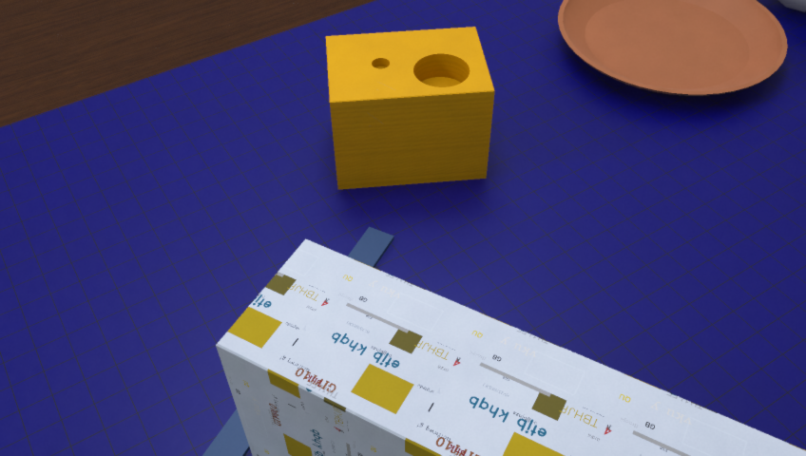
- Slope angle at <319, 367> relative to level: 0 deg
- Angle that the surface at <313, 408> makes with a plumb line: 0 deg
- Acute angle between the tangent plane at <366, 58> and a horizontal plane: 1 deg
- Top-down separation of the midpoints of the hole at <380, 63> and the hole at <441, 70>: 4 centimeters
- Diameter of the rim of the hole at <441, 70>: 4 centimeters
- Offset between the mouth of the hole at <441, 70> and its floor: 2 centimeters
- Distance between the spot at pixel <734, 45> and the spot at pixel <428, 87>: 31 centimeters
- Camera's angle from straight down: 43 deg
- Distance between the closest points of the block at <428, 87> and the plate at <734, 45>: 10 centimeters
